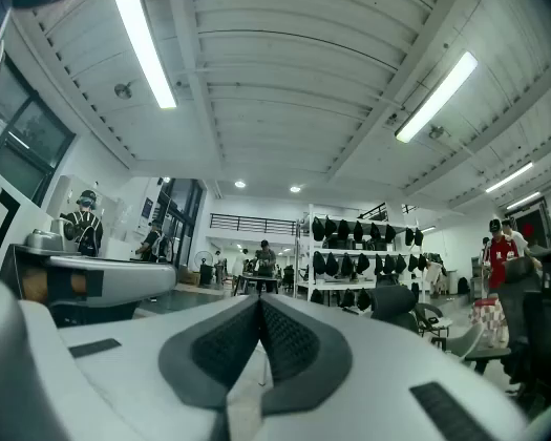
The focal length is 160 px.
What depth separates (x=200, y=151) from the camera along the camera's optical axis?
2.345 metres

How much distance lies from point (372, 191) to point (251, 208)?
431.7 centimetres

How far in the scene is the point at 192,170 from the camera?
2.566 m

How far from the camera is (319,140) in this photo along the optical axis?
211.2 centimetres

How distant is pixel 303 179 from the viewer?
2.842 m

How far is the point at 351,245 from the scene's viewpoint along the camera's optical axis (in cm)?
212.4

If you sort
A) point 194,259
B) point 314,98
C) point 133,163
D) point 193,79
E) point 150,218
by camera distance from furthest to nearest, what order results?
point 194,259 → point 150,218 → point 133,163 → point 314,98 → point 193,79

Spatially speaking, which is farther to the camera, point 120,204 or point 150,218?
point 150,218

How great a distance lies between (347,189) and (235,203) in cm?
441.0

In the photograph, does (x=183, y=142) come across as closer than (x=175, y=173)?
Yes

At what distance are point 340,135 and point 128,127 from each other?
3207 millimetres

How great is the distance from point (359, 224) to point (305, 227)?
2.537 feet

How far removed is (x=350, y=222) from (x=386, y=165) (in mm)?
1508

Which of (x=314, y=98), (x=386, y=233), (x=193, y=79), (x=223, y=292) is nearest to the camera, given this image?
(x=193, y=79)

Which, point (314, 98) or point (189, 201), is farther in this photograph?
point (189, 201)

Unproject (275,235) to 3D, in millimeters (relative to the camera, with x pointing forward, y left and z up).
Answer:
(6164, -5, -595)

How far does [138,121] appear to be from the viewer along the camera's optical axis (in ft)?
5.133

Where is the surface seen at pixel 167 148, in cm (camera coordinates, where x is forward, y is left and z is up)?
(220.8, 184.0, 123.6)

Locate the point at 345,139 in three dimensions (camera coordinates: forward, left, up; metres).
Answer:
(2.043, -1.026, 1.148)

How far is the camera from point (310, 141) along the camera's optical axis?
214.4 cm

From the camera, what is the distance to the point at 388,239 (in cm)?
204.2

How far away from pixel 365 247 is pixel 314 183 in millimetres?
1414

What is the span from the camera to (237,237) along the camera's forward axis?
6006 mm
